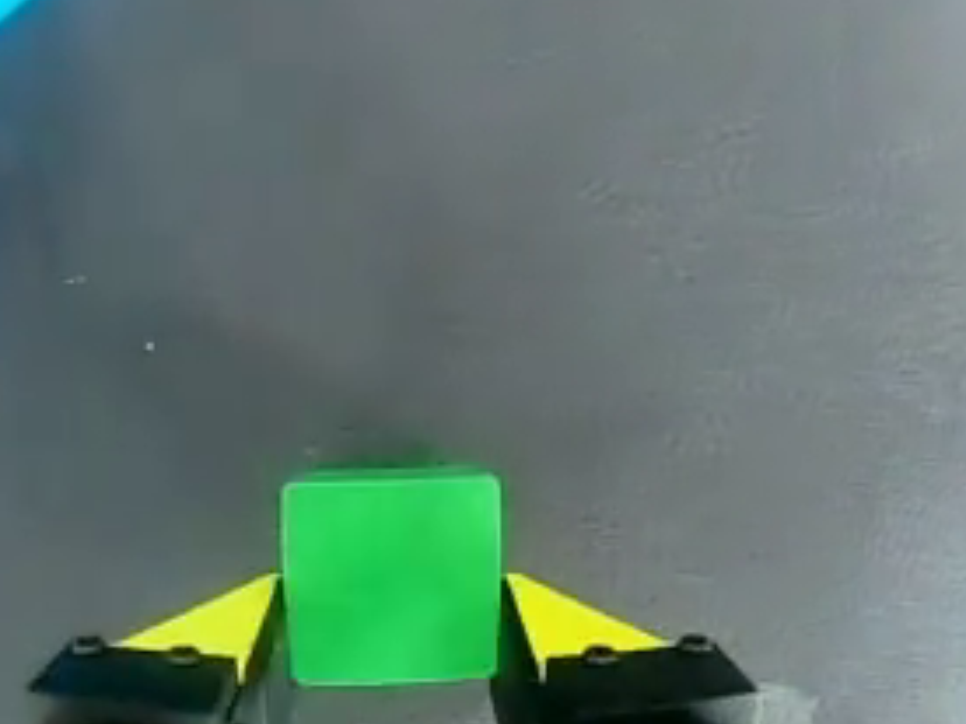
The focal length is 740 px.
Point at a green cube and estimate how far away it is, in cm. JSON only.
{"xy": [390, 575], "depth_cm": 9.3}
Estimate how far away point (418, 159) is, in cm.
13.6
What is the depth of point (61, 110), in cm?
13.2
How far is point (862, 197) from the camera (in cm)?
14.2
